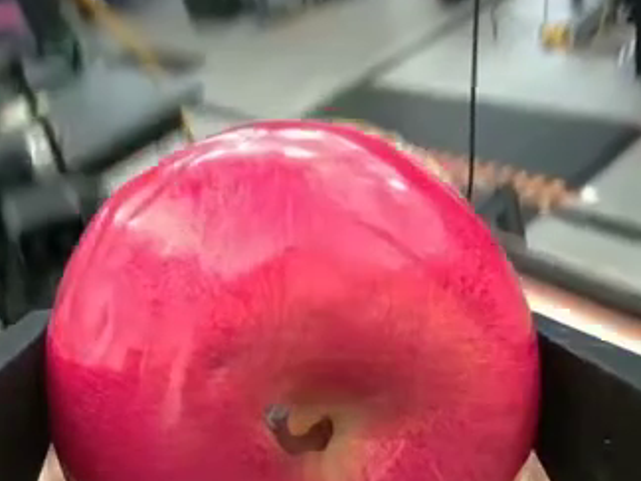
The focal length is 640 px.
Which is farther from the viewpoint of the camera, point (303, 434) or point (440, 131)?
point (440, 131)

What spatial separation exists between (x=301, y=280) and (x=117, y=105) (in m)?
0.944

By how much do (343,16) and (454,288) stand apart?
14.075 ft

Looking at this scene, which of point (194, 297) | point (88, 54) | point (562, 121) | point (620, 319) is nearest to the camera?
point (194, 297)

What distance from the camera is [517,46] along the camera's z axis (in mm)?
3075

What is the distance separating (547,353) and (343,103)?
3.013 meters

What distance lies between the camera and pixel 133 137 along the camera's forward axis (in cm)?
86.8

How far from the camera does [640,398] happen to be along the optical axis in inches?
3.26

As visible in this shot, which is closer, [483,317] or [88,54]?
[483,317]

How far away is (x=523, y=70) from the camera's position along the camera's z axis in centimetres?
284.5

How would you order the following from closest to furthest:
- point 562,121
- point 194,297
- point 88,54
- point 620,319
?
point 194,297 → point 620,319 → point 88,54 → point 562,121

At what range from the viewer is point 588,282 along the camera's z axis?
578mm

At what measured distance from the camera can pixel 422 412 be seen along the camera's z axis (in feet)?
0.282

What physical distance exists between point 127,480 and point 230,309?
0.026m

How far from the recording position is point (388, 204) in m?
0.086

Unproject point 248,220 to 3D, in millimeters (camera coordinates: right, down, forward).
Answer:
(-9, -3, 81)

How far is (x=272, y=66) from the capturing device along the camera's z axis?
3776mm

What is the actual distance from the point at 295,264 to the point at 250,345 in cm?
1.1

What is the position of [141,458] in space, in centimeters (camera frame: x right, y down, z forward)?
(-2.2, 2.7, 7.8)

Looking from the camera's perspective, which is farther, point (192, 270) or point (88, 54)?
point (88, 54)

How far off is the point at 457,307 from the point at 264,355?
0.085 ft

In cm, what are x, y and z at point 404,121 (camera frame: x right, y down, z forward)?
(33.9, -49.4, 272.0)

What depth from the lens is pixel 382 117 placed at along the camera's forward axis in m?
2.806
